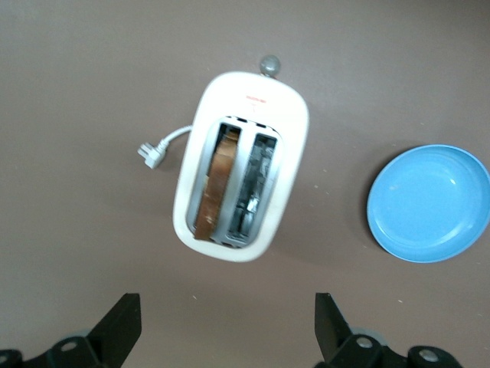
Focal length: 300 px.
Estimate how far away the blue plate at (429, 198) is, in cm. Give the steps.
Real size ≈ 19.7 cm
Edges: (428, 145), (428, 261)
Size in the image = 261 - 145 = 116 px
Distance = focal length · real size / size in the image = 300 · 19.7 / 116 = 50.9 cm
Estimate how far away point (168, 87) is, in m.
0.475
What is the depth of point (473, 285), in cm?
52.7
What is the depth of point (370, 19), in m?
0.441
